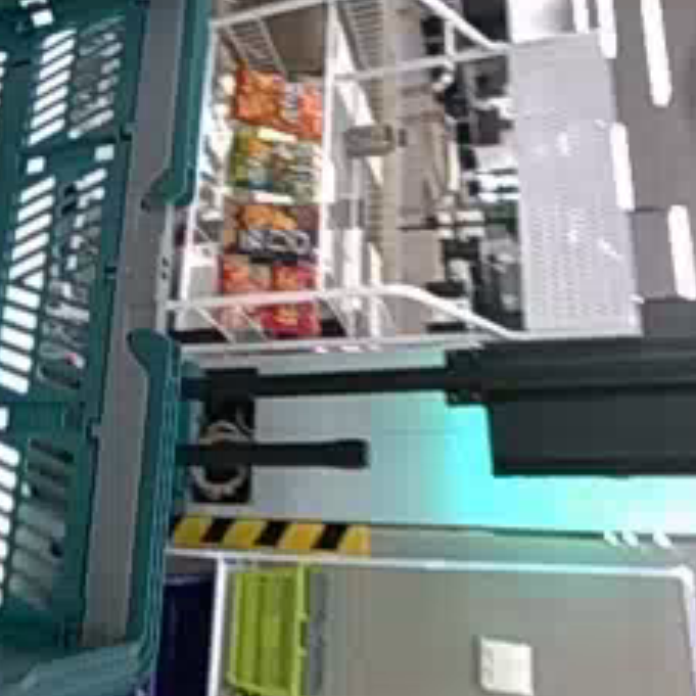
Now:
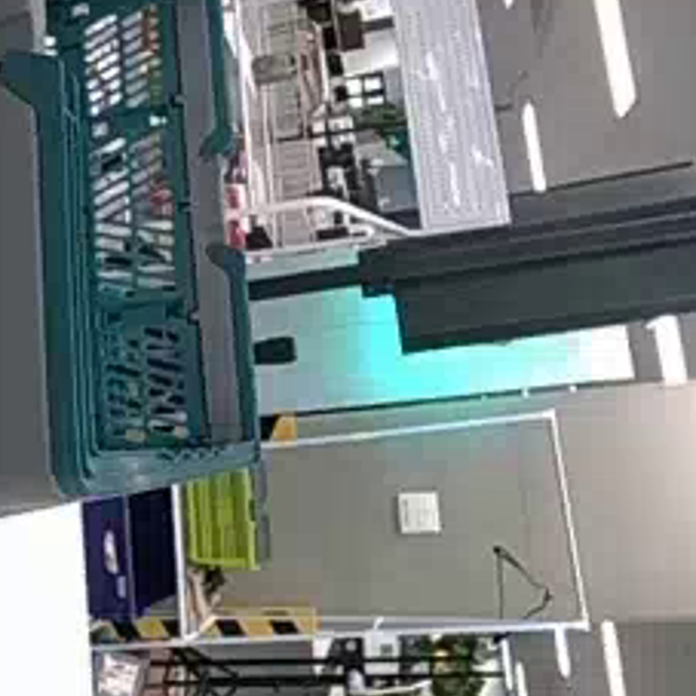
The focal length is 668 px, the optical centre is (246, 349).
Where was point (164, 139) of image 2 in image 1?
[105, 180]
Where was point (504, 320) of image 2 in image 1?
[626, 451]
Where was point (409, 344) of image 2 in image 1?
[500, 466]
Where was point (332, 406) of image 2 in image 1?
[414, 522]
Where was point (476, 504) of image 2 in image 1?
[580, 670]
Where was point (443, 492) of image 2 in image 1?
[537, 647]
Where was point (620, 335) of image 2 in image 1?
out of view
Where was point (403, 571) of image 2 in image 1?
out of view
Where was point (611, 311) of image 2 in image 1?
out of view
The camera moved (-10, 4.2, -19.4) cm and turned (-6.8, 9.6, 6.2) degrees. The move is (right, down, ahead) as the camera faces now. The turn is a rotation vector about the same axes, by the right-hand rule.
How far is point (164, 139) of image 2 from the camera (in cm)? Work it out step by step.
In image 1: (105, 180)
Lens distortion: small
With the camera's turn undone = (105, 180) rotated by (6.8, -9.6, -6.2) degrees = (-49, 105)
Disparity in x = -49 - 164 = -213 px
Pixels from centre = -49 - 246 = -295 px
Depth = (focal length * move right - pixels from centre * move ahead) / disparity = (668 * (-10) - (-295) * (-19.4)) / (-213) = (-6680 - 5723) / (-213) = -12403 / (-213) = 58.2 cm
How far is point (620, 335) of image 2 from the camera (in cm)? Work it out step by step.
In image 1: out of view, so can't triangulate
Depth by eye: about 210.6 cm
